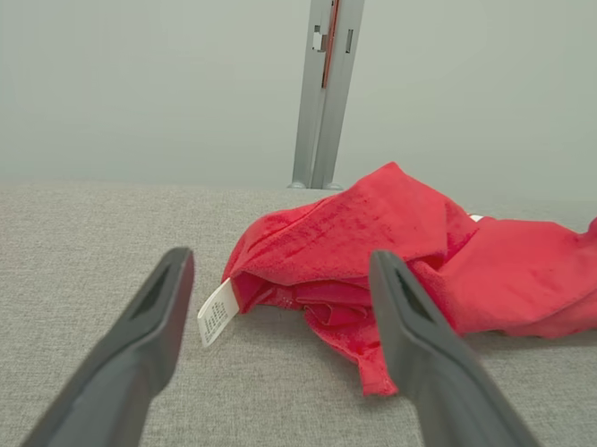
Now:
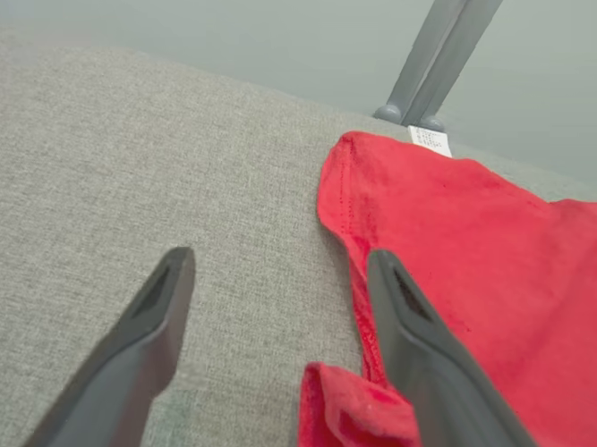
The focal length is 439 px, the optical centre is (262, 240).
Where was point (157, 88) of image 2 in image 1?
[105, 197]
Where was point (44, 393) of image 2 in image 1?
[69, 356]
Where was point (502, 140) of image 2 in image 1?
hidden
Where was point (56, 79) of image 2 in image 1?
[35, 206]
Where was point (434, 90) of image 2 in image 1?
[321, 163]
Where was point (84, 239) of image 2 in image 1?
[75, 283]
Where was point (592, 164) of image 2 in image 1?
[461, 187]
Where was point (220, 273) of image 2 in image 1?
hidden
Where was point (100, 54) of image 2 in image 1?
[61, 187]
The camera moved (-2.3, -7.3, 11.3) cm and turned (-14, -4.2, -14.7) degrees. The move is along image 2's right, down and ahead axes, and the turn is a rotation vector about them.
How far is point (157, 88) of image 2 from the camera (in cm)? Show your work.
Match in image 1: (105, 197)
Lens distortion: small
Corrected for the turn = (105, 197) rotated by (14, 4.2, 14.7) degrees = (162, 50)
Disparity in y = 50 - 88 = -38 px
Pixels from centre = 50 - 240 = -190 px
Depth = (focal length · move down - pixels from centre · move ahead) / disparity = (439 · (-7.3) - (-190) · 11.3) / (-38) = (-3204.7 - (-2147)) / (-38) = -1057.7 / (-38) = 27.8 cm
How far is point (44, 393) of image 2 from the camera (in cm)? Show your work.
Match in image 1: (69, 356)
Lens distortion: small
Corrected for the turn = (69, 356) rotated by (14, 4.2, 14.7) degrees = (101, 200)
Disparity in y = 200 - 393 = -193 px
Pixels from centre = 200 - 240 = -40 px
Depth = (focal length · move down - pixels from centre · move ahead) / disparity = (439 · (-7.3) - (-40) · 11.3) / (-193) = (-3204.7 - (-452)) / (-193) = -2752.7 / (-193) = 14.3 cm
